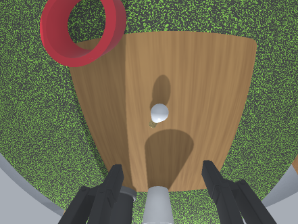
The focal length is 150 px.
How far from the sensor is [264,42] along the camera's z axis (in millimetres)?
151

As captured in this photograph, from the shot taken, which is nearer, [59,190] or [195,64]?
[195,64]

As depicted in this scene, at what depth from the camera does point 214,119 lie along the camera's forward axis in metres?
0.231

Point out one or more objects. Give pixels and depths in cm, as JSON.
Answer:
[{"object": "cup", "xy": [157, 209], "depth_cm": 29.7}, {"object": "bulb", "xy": [158, 114], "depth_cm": 20.1}]

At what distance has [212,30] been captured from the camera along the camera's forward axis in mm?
156

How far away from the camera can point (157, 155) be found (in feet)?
0.940

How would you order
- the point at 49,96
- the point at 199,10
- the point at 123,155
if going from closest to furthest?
the point at 199,10
the point at 49,96
the point at 123,155

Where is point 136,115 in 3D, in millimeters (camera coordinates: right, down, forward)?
(-21, 7, 236)

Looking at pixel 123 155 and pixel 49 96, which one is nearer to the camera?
pixel 49 96

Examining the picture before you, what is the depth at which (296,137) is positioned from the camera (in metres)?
0.248

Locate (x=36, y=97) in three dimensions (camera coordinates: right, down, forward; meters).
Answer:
(-0.219, -0.028, 0.226)

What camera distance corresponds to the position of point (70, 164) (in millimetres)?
336

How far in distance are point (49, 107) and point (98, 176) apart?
0.223m

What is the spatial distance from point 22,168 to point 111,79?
1.920ft

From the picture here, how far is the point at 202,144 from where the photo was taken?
0.266m

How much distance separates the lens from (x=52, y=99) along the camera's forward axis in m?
0.226

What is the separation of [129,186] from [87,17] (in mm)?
397

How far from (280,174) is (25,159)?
94.4cm
